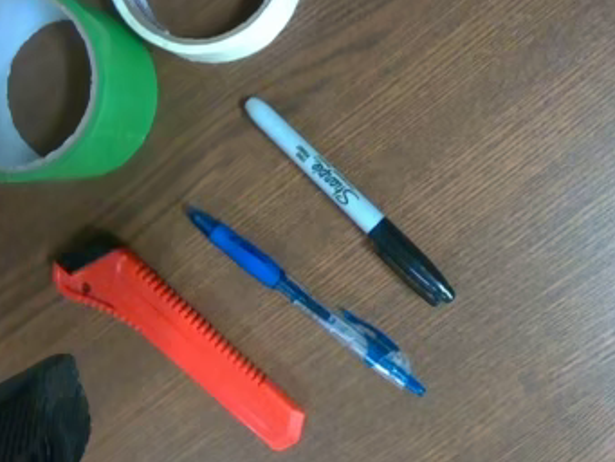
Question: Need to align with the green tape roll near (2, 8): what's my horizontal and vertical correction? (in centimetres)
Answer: 17.0 centimeters to the left / 2.9 centimeters up

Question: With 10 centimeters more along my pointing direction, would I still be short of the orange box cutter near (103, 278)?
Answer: Yes

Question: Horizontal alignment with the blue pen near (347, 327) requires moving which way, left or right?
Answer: Left

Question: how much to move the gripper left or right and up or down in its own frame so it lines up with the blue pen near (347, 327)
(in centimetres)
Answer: 1.1 centimeters to the left / 11.7 centimeters down

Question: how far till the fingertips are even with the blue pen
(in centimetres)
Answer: 15.7 centimeters

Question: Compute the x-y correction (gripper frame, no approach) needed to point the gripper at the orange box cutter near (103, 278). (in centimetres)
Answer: 13.0 centimeters to the left / 9.5 centimeters down

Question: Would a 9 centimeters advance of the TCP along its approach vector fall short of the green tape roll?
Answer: Yes

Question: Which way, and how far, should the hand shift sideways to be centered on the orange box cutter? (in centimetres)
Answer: 13.0 centimeters to the left

